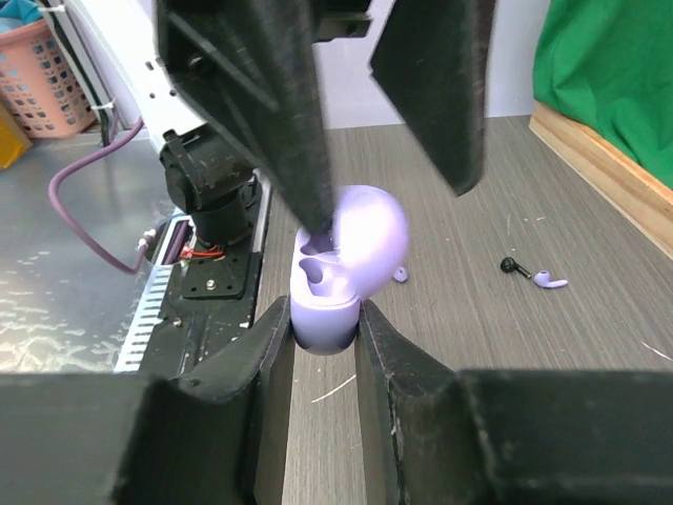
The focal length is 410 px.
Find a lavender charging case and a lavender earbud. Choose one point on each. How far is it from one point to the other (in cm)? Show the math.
Lavender charging case: pixel (342, 268), depth ≈ 11.8 cm
Lavender earbud: pixel (543, 278), depth ≈ 41.8 cm
Gap in the image plane ≈ 21.3 cm
Depth gap = 41.8 − 11.8 = 30.0 cm
Straight-line distance = √(gap in the image plane² + depth gap²) = √(21.3² + 30.0²) = 36.8 cm
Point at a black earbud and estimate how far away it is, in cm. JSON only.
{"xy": [508, 265], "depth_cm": 43.7}
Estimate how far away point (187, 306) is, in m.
0.441
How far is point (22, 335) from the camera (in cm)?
43.3
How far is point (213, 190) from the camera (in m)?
0.411
